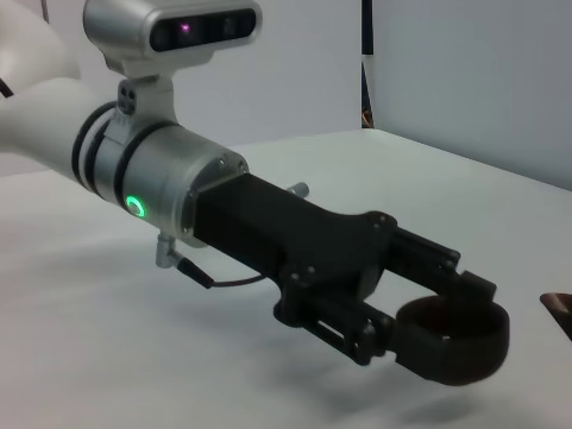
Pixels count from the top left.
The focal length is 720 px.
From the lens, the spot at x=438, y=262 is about 34.9 cm away.
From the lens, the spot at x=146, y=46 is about 34.1 cm away.
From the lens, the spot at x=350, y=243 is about 34.9 cm away.
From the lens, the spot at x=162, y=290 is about 52.4 cm away.
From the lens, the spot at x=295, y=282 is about 32.9 cm away.
